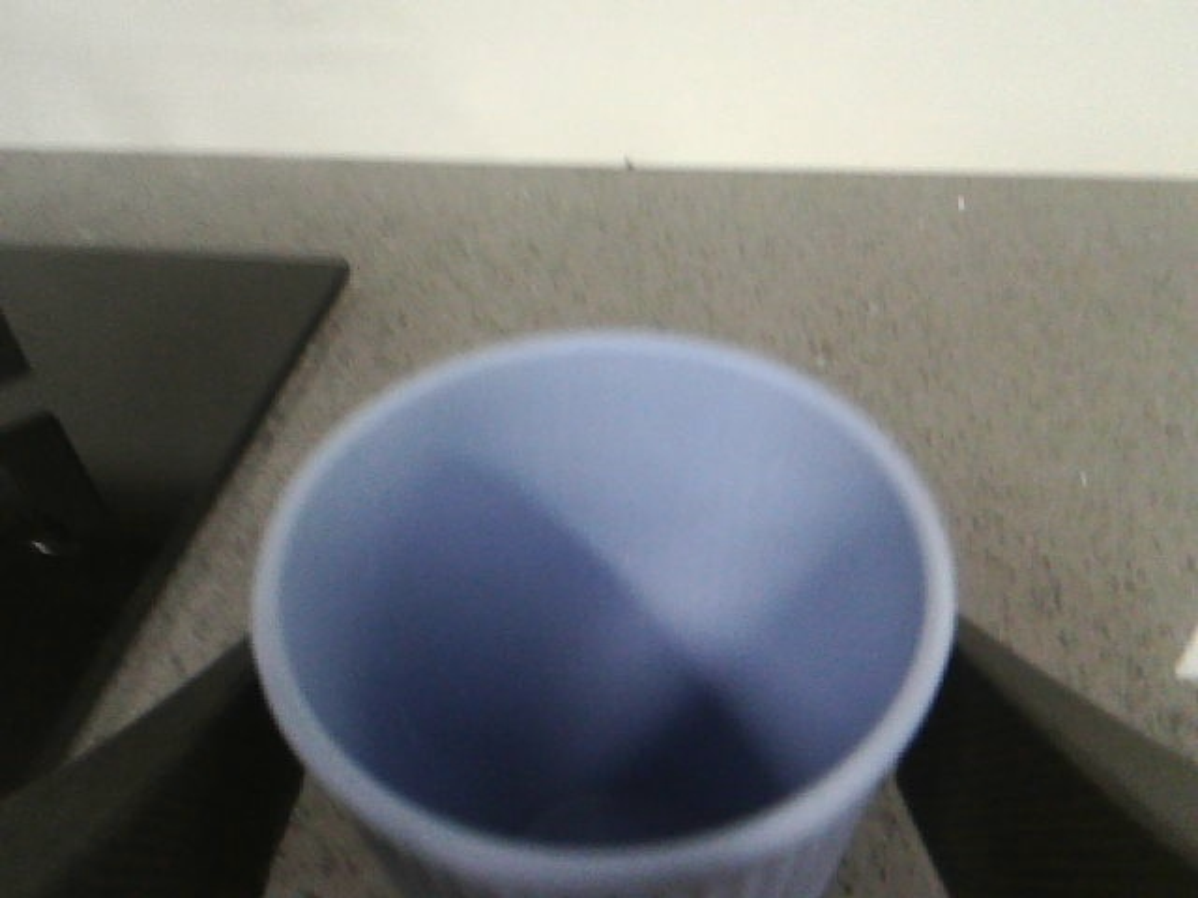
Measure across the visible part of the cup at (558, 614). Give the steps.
True size ≈ 7.1 cm
Endpoints: (253, 614), (953, 614)
Apparent size = 953 - 253 = 700 px
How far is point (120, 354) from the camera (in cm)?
31.8
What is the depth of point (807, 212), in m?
0.398
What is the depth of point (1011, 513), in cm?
26.1
